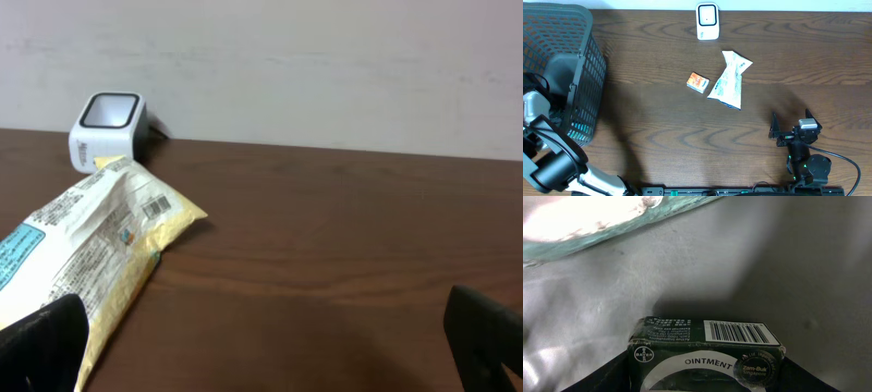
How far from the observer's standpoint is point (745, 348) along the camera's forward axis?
2.76 inches

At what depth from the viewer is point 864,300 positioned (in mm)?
94

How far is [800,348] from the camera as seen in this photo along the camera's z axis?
100mm

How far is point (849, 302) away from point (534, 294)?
16.3 cm

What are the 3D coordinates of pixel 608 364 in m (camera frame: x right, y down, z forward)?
(-0.038, 0.030, 0.074)

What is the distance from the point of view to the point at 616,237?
8.3cm

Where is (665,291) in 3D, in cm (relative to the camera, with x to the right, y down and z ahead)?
(-1.7, -0.2, 9.0)

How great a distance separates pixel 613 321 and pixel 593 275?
0.025m

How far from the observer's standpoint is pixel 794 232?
86 mm

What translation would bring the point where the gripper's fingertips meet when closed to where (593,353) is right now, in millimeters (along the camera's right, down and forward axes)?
(-57, -1, 0)

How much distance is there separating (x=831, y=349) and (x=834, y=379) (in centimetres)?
2.1

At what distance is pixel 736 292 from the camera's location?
92mm

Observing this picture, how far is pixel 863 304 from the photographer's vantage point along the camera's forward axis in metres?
0.095

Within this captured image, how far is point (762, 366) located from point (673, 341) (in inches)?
1.48

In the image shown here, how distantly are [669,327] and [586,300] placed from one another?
0.046 meters

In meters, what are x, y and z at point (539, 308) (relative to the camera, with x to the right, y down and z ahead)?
(-0.081, 0.007, 0.089)

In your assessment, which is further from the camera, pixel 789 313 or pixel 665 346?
pixel 789 313

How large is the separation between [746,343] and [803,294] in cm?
4.6

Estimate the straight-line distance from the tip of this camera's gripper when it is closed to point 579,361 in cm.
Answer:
6.5

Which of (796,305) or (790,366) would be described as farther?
(796,305)

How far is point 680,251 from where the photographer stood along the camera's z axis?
86mm

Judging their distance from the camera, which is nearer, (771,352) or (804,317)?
(771,352)

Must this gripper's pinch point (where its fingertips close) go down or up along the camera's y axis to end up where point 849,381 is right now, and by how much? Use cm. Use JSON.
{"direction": "down", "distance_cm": 2.0}

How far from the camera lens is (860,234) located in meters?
0.086

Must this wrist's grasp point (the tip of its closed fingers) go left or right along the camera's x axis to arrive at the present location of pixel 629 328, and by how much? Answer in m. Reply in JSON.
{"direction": "left", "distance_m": 0.036}
